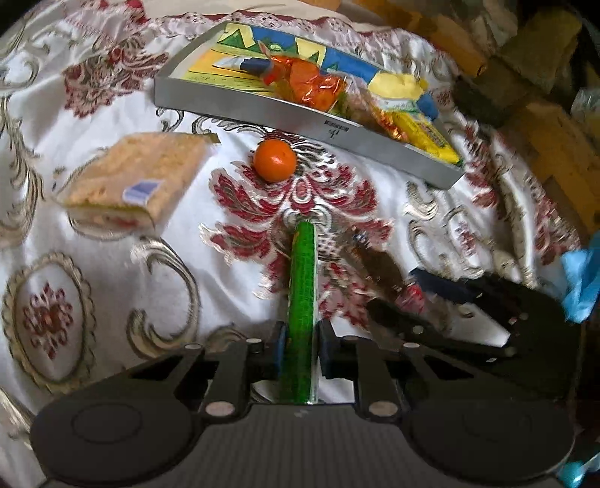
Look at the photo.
How far off is point (535, 257) from point (414, 189)? Answer in millimetres. 251 millimetres
Between point (535, 257) and point (248, 295), which is at greater depth? point (535, 257)
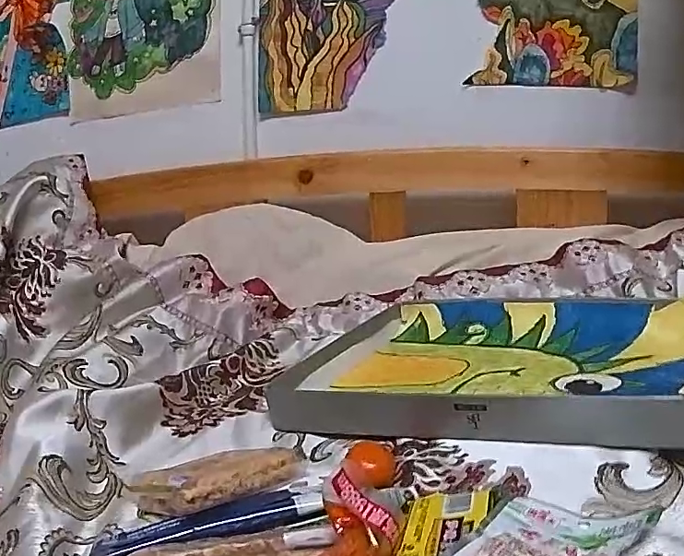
How far off is point (376, 519) from point (174, 17)? Answer in millimetres. 862 millimetres
Between point (608, 357) and point (174, 17), which is at greater depth? point (174, 17)
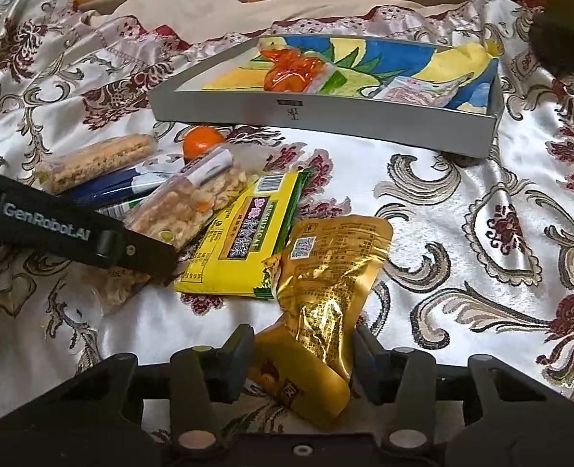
How far off is point (275, 374) from point (228, 275)? Answer in millimetres. 69 millimetres
Between point (79, 42) and point (374, 186), which is at greater depth? point (79, 42)
